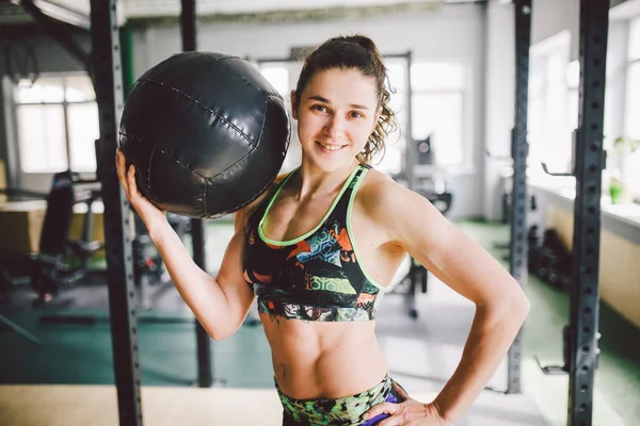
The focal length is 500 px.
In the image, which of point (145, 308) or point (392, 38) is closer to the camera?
point (145, 308)

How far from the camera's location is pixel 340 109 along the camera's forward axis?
1.00 metres

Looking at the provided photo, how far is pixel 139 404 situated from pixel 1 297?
386cm

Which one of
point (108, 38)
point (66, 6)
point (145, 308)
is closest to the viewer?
point (108, 38)

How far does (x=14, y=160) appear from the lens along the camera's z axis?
982cm

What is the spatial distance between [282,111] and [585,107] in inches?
34.8

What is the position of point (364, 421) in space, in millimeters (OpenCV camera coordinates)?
(94, 442, 1070)

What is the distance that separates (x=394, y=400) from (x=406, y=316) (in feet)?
10.3

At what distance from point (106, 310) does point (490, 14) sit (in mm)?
7278

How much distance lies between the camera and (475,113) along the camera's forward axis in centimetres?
884

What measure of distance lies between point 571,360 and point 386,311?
2.88 m

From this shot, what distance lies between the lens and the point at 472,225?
830 centimetres

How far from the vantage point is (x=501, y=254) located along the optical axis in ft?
20.5

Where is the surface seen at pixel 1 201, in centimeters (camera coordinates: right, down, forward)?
(-438, -15, 693)

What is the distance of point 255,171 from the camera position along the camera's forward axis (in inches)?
42.2

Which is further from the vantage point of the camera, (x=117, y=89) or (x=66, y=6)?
(x=66, y=6)

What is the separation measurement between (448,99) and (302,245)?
8671 mm

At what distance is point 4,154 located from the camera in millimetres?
9734

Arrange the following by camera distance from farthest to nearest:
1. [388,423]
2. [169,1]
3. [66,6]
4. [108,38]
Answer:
[169,1], [66,6], [108,38], [388,423]

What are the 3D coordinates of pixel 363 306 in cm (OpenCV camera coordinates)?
(9, 19, 104)

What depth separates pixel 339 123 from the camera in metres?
1.00

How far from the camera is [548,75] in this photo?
7766 millimetres

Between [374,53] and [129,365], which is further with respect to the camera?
[129,365]
